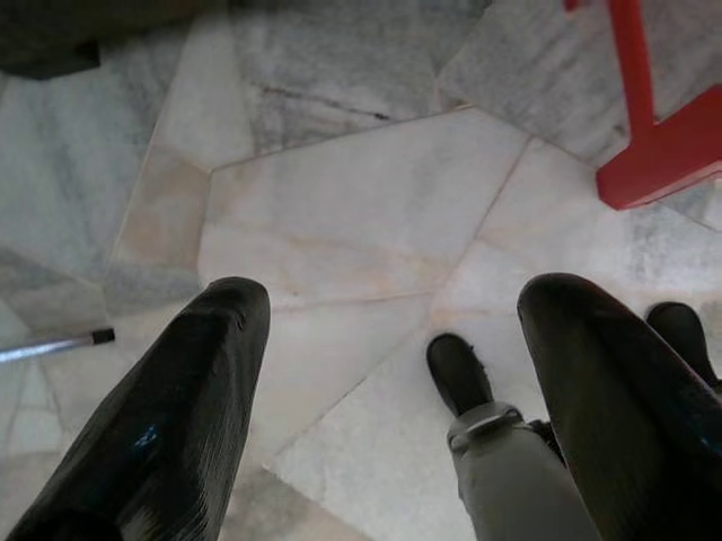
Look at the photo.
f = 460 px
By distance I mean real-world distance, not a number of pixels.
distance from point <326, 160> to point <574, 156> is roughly 13.9 inches
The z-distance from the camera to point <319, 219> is 26.8 inches.
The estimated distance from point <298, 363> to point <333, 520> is 9.4 inches.
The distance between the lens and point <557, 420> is 3.5 inches.
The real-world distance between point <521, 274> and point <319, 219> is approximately 11.9 inches.
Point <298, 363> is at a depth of 26.9 inches.
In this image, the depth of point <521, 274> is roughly 25.4 inches.
